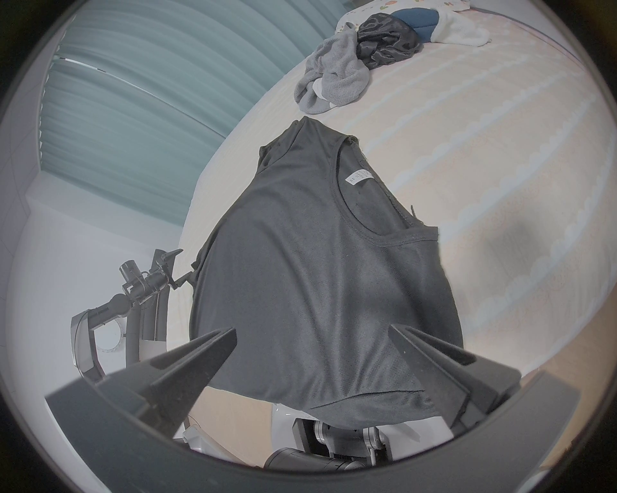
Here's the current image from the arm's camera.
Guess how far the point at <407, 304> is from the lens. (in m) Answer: Maybe 0.127 m.
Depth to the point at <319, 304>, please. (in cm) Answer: The point at <319, 304> sits about 18.2 cm away.
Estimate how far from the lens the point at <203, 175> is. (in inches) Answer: The point at <203, 175> sits about 48.2 in away.
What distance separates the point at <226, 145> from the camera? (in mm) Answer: Roughly 992 mm.
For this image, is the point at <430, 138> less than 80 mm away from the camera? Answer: no
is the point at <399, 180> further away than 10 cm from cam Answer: yes
